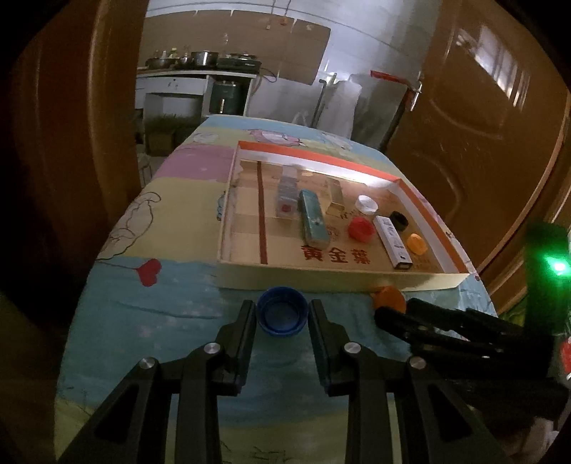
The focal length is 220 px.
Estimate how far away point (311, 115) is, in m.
1.79
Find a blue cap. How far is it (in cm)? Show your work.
Pixel: (282, 308)
Endpoints: (282, 286), (282, 336)
Apparent size = 336 - 286 = 50 px
Physical size ≈ 2.9 cm
Depth = focal length × physical size / apparent size = 220 × 2.9 / 50 = 12.8 cm
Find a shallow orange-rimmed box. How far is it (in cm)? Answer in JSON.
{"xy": [262, 250], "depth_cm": 19.7}
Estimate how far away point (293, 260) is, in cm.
19.8
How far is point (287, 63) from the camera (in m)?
1.44
